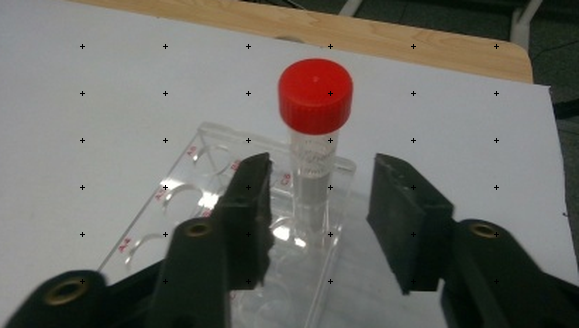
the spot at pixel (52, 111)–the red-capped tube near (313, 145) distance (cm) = 28.5
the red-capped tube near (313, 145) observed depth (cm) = 9.0
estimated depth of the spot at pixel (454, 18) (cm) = 142.2
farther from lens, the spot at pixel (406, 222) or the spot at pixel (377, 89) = spot at pixel (377, 89)
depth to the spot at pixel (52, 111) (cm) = 27.0
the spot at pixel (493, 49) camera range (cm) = 32.1
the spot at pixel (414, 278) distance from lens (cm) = 7.7
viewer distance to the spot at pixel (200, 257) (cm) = 6.1
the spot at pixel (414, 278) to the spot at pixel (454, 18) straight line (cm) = 169.3
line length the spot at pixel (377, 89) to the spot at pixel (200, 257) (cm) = 24.0
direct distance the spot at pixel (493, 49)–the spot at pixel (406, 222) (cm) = 33.6
